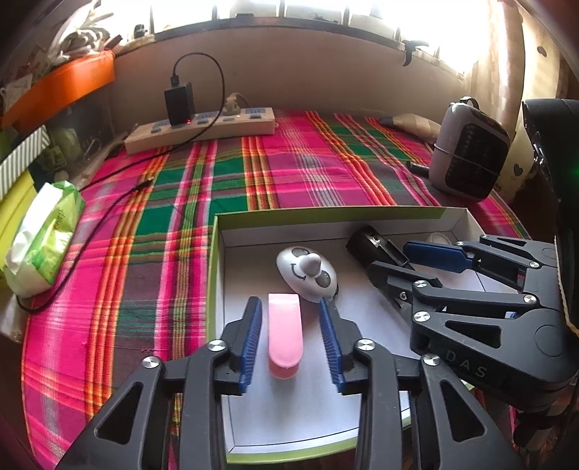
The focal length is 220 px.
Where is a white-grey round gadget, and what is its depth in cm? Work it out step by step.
Location: (306, 271)
Endpoints: (284, 249), (331, 296)
Size in pixels = sqrt((331 - 284)^2 + (296 - 249)^2) = 66 px
Real size ≈ 4.4 cm
Distance from the camera = focal length * real size / size in pixels = 220 * 4.4 / 66 = 14.7 cm
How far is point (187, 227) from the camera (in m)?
0.185
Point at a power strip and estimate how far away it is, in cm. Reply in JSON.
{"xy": [252, 121], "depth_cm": 29.5}
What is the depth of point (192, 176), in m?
0.236
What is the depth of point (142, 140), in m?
0.273
